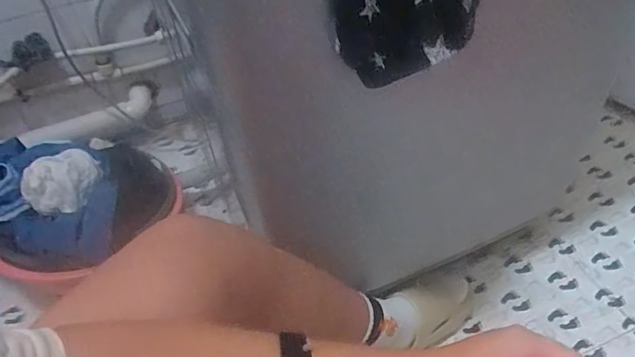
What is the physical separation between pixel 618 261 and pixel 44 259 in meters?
0.999

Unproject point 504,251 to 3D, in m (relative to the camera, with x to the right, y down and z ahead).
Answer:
(0.351, 0.137, 0.939)

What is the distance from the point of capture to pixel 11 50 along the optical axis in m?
1.061

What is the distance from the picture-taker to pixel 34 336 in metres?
0.322

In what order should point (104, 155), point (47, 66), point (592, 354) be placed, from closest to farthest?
point (592, 354), point (104, 155), point (47, 66)

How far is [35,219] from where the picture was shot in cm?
81.9

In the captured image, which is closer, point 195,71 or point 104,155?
point 104,155

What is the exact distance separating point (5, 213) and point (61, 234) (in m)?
0.104

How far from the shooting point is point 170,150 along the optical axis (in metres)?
1.229

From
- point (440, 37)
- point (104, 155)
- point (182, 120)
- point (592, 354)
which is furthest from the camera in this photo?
point (182, 120)

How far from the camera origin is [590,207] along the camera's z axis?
990mm

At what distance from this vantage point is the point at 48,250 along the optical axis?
815mm

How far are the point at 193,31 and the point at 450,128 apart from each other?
2.004 feet

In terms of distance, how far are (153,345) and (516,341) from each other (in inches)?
9.98

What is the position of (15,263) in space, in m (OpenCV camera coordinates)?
(-0.500, 0.140, 0.827)

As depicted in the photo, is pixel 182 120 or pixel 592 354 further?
pixel 182 120

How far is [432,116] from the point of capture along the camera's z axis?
1135mm

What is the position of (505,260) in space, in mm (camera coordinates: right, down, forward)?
(349, 153, 926)

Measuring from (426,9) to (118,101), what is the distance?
3.137 feet

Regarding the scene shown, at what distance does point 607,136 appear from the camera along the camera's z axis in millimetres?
1113

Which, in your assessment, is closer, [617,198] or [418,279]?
[418,279]

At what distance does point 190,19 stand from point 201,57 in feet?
0.323

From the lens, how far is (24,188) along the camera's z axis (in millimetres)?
799
